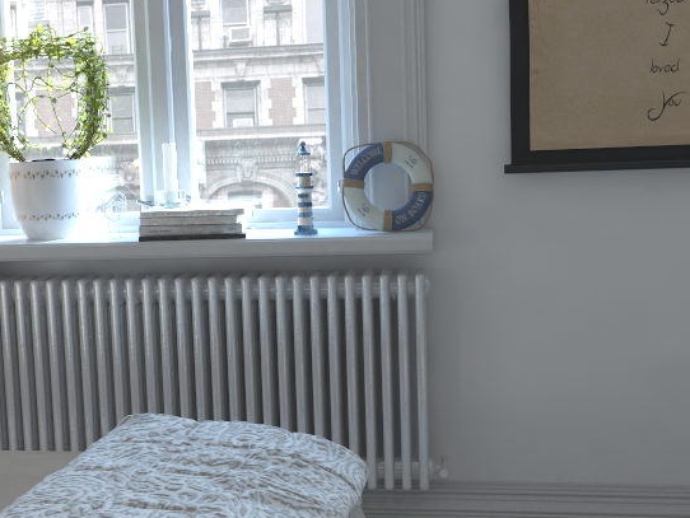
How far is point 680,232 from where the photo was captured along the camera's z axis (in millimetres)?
2862

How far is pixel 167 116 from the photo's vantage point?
302 cm

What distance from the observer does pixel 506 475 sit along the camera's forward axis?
9.76ft

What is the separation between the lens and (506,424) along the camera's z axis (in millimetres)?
2959

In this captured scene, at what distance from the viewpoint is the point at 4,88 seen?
308cm

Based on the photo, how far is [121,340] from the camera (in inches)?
115

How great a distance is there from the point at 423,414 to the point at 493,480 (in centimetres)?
31

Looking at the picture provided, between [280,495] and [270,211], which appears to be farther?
[270,211]

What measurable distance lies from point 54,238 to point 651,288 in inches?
60.3

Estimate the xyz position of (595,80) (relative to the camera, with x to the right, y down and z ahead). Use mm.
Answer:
(601, -431, 2804)

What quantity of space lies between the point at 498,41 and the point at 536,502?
3.83 ft

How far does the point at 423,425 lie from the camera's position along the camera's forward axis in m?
2.83

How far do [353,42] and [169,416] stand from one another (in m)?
1.47

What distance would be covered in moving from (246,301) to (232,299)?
36 millimetres

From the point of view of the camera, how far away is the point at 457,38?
2.85 m

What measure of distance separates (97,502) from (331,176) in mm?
1848

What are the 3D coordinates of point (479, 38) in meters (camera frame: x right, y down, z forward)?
(0.33, -0.55, 2.85)

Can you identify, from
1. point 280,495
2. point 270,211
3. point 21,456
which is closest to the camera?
point 280,495

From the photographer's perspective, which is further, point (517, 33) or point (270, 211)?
point (270, 211)

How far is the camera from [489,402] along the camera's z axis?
2956 millimetres

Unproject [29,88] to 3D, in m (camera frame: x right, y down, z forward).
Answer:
(-0.88, -0.48, 3.10)

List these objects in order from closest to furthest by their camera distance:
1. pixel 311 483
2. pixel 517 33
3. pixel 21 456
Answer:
pixel 311 483 < pixel 21 456 < pixel 517 33

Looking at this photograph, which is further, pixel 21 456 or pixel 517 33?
pixel 517 33
